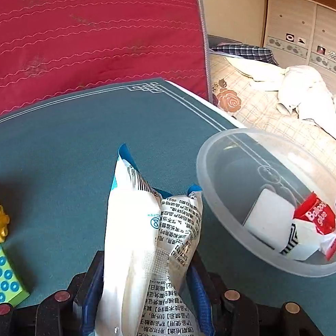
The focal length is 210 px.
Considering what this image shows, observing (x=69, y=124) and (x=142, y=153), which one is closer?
(x=142, y=153)

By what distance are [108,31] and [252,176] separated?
57.4 cm

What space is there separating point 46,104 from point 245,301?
49.0 cm

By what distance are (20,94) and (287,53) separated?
3585mm

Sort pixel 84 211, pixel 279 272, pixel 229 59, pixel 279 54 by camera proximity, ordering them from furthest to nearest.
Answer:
1. pixel 279 54
2. pixel 229 59
3. pixel 84 211
4. pixel 279 272

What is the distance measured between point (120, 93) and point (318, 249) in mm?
460

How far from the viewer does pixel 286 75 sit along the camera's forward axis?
2.855ft

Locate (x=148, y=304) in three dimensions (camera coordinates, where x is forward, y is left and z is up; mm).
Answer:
(75, 7, -57)

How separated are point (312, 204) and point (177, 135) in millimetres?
215

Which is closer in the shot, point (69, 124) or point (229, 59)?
point (69, 124)

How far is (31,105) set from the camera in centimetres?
39.4

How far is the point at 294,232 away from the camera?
0.551ft

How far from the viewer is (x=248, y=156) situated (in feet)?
0.975

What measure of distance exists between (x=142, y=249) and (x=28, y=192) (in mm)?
200

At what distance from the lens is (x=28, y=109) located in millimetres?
378

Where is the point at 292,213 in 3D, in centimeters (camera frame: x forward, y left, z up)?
(18.5, -12.9, -4.1)

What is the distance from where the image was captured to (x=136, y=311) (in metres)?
0.069

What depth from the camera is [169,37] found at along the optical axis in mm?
640

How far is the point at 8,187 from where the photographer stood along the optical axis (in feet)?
0.693

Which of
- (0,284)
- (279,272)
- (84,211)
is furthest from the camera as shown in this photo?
(84,211)

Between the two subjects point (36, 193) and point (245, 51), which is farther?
point (245, 51)

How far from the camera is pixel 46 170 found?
24.0 cm

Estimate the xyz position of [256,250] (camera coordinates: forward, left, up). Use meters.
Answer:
(0.147, -0.072, -0.062)
